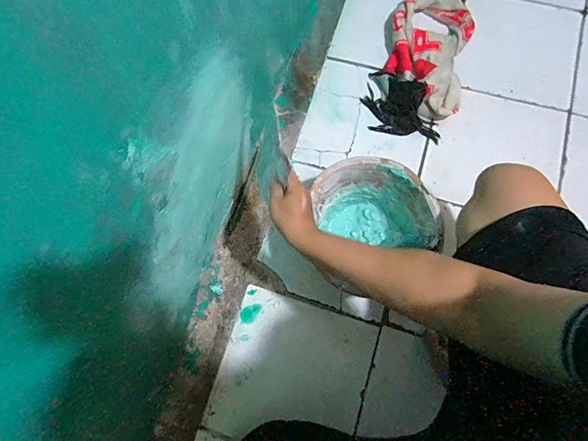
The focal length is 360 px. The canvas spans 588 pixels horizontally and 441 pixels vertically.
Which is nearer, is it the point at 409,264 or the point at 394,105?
the point at 409,264

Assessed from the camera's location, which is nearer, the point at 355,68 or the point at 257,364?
the point at 257,364

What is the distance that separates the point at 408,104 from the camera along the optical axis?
852 millimetres

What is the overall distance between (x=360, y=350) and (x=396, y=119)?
0.53m

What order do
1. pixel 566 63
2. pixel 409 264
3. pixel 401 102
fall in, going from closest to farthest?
pixel 409 264 → pixel 401 102 → pixel 566 63

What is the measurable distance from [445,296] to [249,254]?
1.611 feet

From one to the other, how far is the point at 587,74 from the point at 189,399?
4.420 feet

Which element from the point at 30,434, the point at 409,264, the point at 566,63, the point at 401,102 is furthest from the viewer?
the point at 566,63

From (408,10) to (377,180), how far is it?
0.51 metres

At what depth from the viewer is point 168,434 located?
29.79 inches

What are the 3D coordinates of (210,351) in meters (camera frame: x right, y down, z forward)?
(-0.180, 0.281, 0.789)

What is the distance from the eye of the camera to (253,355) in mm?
783

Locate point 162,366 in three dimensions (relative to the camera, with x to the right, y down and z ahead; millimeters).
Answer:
(-273, 302, 764)

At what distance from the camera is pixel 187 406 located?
2.524 ft

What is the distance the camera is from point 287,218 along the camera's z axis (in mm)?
529

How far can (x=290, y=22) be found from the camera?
2.811 feet

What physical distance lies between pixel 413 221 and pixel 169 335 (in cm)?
56.3

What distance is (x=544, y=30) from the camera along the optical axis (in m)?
0.99

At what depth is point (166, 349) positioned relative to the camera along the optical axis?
77.0 cm

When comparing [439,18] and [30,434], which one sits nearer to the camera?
[30,434]

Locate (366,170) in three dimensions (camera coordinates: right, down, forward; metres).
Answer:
(0.139, -0.096, 0.690)

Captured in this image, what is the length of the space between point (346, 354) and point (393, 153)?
47.1 cm

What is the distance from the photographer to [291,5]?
84.5 cm
